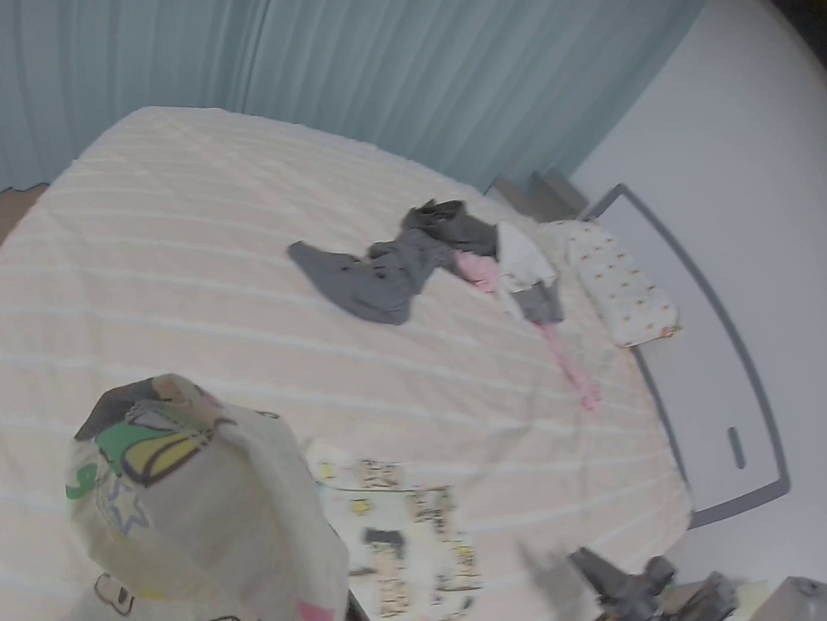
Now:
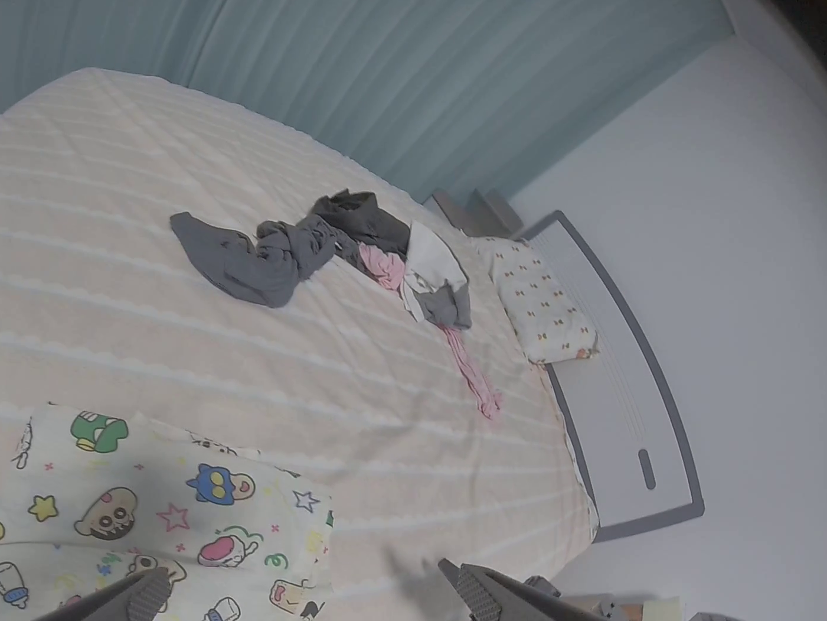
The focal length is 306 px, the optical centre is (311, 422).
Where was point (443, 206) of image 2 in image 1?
[505, 193]
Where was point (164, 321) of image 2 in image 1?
[309, 349]
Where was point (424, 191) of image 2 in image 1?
[485, 180]
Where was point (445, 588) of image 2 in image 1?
[569, 577]
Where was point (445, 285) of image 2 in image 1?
[538, 282]
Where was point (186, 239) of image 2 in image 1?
[309, 267]
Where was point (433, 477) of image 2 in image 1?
[551, 474]
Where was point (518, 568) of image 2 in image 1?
[625, 557]
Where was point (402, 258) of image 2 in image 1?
[495, 260]
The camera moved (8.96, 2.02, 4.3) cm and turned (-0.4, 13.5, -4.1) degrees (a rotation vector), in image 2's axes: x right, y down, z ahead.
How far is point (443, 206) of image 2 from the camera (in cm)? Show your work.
In image 1: (505, 193)
Lens distortion: too large to triangulate
Depth by eye ≈ 136.4 cm
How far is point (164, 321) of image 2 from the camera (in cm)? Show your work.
In image 1: (309, 349)
Lens distortion: too large to triangulate
Depth by eye ≈ 33.5 cm
